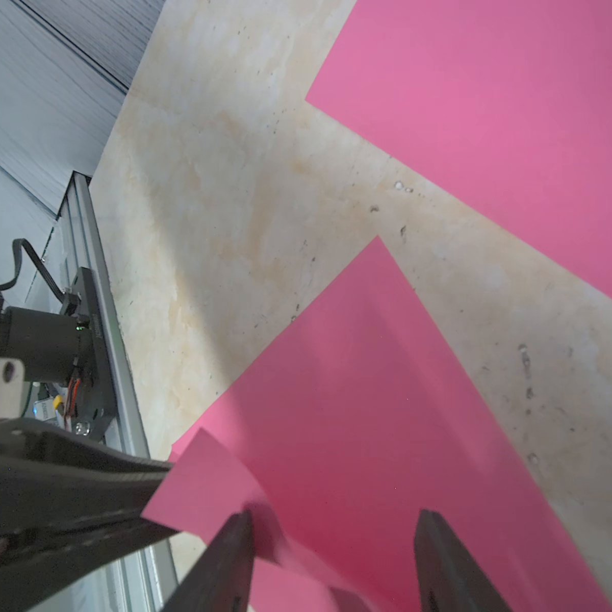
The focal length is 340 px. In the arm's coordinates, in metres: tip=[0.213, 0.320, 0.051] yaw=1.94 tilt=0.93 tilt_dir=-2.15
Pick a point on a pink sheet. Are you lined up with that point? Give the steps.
Pink sheet: at (360, 430)
Where the gripper would land if it went straight down: (407, 495)
Error right in the picture ≈ -0.020 m
Error up in the picture ≈ 0.021 m
Picture right, in the arm's axes = (cos(yaw), sin(yaw)) = (cos(1.94), sin(1.94)) = (-0.361, 0.933)
Picture up, in the arm's axes = (-sin(yaw), cos(yaw)) = (-0.933, -0.361)
Move = error right · picture right + error up · picture up = -0.020 · (-0.361, 0.933) + 0.021 · (-0.933, -0.361) = (-0.012, -0.026) m
Target = tip + move = (0.213, 0.320) + (-0.012, -0.026) = (0.201, 0.294) m
Distance to move = √((-0.012)² + (-0.026)²) = 0.029 m
Lined up (within 0.02 m)? 0.029 ≥ 0.02, so no
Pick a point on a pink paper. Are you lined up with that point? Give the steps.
Pink paper: at (591, 118)
Where the gripper would land if it went straight down: (407, 495)
Error right in the picture ≈ 0.071 m
Error up in the picture ≈ 0.111 m
Picture right, in the arm's axes = (cos(yaw), sin(yaw)) = (cos(1.94), sin(1.94)) = (-0.361, 0.933)
Picture up, in the arm's axes = (-sin(yaw), cos(yaw)) = (-0.933, -0.361)
Move = error right · picture right + error up · picture up = 0.071 · (-0.361, 0.933) + 0.111 · (-0.933, -0.361) = (-0.129, 0.026) m
Target = tip + move = (0.213, 0.320) + (-0.129, 0.026) = (0.084, 0.346) m
Distance to move = √((-0.129)² + 0.026²) = 0.132 m
Lined up (within 0.02 m)? 0.132 ≥ 0.02, so no
